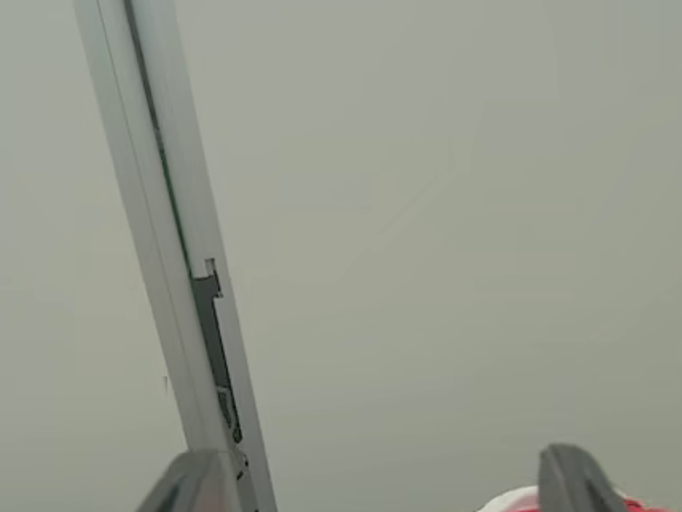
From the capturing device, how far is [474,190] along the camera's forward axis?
0.68 meters

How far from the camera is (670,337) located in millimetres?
713

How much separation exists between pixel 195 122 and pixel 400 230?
19.2 cm

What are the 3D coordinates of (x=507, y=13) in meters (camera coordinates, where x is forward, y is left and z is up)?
(0.658, -0.135, 0.195)

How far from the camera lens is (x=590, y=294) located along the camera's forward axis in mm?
703

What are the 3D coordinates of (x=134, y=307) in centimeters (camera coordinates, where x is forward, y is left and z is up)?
(68.2, 17.5, -4.4)

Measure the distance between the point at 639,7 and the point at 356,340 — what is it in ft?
1.19

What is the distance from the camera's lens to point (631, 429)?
0.73 metres

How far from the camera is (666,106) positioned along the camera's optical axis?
675 millimetres

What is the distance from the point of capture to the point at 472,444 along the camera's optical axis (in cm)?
72.7

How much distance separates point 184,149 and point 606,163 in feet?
1.17

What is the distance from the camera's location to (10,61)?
64.3cm

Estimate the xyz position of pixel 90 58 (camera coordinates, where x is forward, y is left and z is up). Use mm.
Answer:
(646, 196, 154)

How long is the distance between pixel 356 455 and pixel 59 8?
44.8 centimetres

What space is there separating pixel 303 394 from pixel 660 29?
1.422ft

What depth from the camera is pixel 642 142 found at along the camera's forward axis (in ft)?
2.23

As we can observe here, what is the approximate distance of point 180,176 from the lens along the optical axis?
67.4 centimetres

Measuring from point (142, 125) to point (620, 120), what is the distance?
397 millimetres
